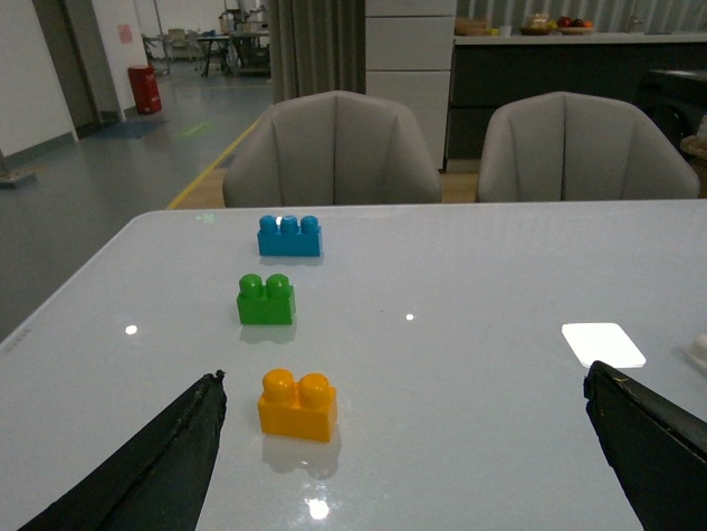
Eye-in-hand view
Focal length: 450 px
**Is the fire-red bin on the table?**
No, it's on the floor.

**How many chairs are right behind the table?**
There are two chairs right behind the table.

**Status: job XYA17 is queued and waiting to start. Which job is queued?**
Job XYA17.

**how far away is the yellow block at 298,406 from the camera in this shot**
I'd estimate 37.9 cm.

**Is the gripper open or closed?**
The gripper is open.

